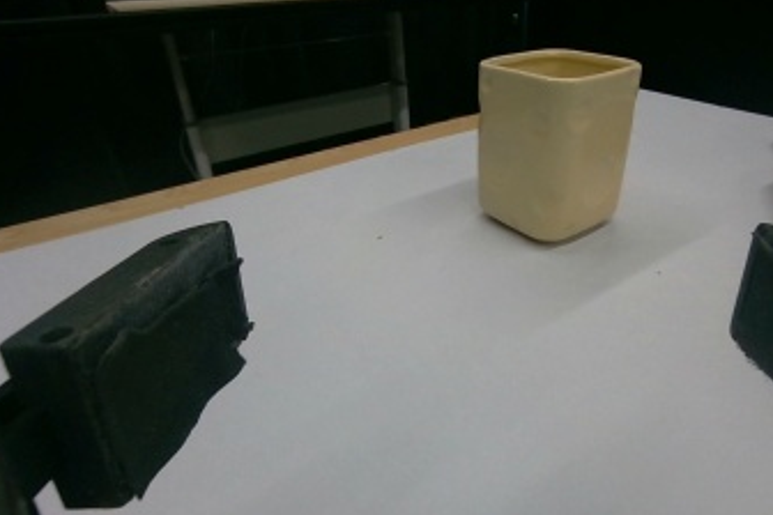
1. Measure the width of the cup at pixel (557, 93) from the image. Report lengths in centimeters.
About 9.6 cm, judging by the image.
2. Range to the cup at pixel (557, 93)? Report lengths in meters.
I'd estimate 0.281 m.
